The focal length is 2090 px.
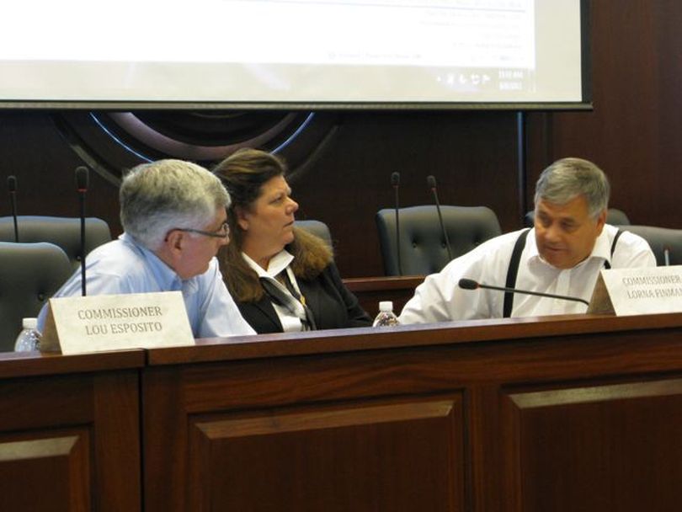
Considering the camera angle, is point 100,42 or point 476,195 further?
point 476,195

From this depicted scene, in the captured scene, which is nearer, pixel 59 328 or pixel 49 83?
pixel 59 328

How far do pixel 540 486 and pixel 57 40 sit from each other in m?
4.86

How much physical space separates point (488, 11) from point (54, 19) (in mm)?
2271

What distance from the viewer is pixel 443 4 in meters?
9.45

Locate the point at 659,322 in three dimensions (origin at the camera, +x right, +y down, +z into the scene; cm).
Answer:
(62, 13, 406)

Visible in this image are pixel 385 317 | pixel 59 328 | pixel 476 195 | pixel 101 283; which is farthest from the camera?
pixel 476 195

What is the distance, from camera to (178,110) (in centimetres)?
862

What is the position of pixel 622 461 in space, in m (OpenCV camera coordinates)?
(0.52, 0.38, 3.90)

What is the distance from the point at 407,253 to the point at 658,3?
141 inches

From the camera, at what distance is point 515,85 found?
972 centimetres

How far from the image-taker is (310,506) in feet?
11.3

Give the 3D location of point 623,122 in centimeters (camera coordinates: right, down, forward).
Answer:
(147, -69, 1089)

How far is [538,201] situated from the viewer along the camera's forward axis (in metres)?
5.62

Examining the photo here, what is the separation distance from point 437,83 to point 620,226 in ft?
5.76

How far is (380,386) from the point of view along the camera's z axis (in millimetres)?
3584

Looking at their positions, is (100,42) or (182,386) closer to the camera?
(182,386)

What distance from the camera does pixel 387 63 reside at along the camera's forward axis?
9.30 m

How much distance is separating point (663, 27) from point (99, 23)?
3.74 metres

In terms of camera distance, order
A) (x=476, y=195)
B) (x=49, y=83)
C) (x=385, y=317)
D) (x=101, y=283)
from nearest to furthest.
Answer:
(x=101, y=283)
(x=385, y=317)
(x=49, y=83)
(x=476, y=195)

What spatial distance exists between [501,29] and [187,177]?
5135 mm

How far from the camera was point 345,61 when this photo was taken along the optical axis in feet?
30.1

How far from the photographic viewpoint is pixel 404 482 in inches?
141
